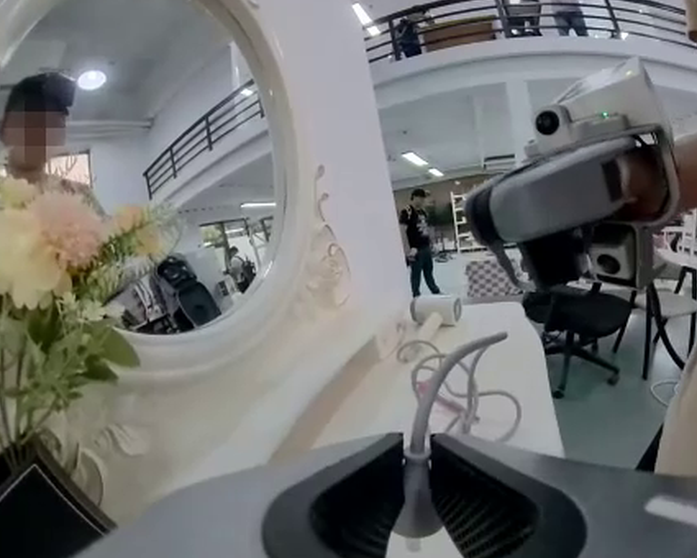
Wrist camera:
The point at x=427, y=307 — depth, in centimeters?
57.1 cm

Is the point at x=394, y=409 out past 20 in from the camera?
No

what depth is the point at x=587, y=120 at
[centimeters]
9.7 cm

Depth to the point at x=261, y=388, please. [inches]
13.5 in

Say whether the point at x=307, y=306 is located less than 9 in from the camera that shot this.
No

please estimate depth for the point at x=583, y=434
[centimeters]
75.6 cm

